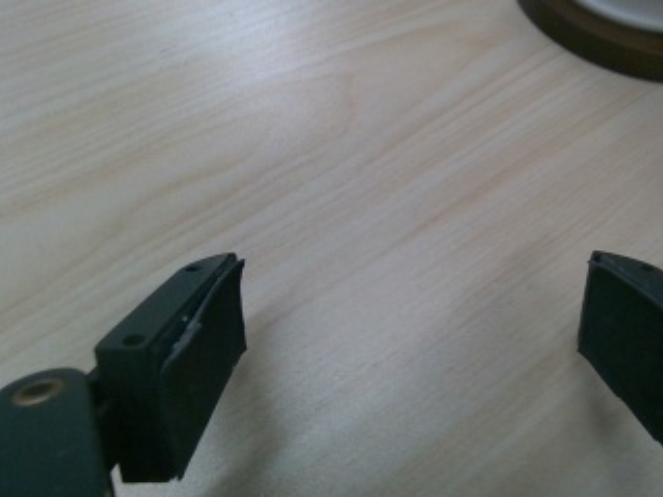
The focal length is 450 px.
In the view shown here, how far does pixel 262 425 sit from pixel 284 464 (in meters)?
0.01

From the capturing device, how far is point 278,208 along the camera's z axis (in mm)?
134

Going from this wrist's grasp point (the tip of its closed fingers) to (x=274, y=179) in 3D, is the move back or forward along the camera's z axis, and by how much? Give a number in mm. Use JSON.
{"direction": "forward", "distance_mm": 26}

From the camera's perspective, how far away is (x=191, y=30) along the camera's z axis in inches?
6.73

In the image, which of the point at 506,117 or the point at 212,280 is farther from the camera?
the point at 506,117

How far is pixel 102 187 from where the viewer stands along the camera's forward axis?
0.14m

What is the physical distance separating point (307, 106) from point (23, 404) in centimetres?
11.8

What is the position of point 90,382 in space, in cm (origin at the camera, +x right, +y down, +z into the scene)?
(-3.3, 1.8, 6.4)

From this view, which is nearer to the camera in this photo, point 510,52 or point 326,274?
point 326,274

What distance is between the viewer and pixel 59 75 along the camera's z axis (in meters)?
0.16

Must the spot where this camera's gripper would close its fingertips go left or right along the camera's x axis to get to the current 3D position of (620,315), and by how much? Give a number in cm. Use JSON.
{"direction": "right", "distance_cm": 3.5}

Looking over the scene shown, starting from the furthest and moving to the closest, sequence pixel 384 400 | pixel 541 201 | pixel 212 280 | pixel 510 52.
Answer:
pixel 510 52
pixel 541 201
pixel 384 400
pixel 212 280

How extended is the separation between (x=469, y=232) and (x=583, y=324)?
0.142ft

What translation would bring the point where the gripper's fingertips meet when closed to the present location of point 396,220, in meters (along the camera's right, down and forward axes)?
(0.000, -0.016, 0.018)

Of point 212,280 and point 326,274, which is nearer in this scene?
point 212,280

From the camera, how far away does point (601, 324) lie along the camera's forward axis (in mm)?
85

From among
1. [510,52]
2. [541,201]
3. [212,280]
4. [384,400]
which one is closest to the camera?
[212,280]

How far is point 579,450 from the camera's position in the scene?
9.9 centimetres

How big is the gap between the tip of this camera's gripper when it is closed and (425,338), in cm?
1.7

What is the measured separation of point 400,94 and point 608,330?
102mm

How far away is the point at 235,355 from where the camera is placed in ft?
0.34

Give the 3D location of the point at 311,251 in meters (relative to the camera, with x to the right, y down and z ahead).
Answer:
(-0.005, 0.001, 0.127)

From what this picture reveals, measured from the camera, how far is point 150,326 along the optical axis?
0.07 m

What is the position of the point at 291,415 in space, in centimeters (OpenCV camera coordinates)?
(-0.9, 3.9, 10.7)

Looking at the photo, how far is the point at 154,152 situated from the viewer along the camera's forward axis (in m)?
0.14

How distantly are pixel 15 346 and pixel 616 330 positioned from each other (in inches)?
5.47

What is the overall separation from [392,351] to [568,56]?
127mm
